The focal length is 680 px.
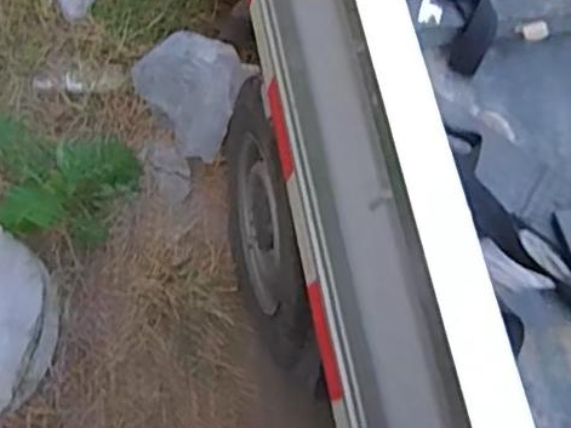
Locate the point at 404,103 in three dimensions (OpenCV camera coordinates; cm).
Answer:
(10.1, -9.7, 62.3)

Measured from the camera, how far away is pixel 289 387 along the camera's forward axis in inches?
59.48

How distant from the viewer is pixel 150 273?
1507 millimetres

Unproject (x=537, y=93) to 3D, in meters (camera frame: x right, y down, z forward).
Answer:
(0.364, -0.178, 1.083)

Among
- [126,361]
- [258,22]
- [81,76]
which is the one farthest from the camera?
[81,76]

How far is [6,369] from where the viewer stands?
1250mm

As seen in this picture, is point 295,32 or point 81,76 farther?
point 81,76

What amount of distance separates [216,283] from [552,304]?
80.6 cm

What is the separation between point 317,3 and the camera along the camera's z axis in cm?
82.4

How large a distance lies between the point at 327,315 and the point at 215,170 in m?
0.906

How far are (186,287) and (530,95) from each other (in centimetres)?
80.8

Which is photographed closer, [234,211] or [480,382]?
[480,382]

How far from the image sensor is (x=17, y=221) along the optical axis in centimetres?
129.3

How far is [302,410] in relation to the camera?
4.906ft

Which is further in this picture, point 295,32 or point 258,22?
point 258,22

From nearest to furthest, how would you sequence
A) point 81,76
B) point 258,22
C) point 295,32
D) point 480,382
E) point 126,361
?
1. point 480,382
2. point 295,32
3. point 258,22
4. point 126,361
5. point 81,76

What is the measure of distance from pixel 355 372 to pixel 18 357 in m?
0.780

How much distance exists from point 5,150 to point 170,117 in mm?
396

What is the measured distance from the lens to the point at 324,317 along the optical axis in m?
0.871

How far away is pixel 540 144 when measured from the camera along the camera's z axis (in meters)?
1.043

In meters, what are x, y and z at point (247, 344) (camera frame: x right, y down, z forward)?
(-0.088, 0.292, 1.527)

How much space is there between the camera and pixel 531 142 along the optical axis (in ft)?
3.422

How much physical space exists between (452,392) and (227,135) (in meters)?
1.072
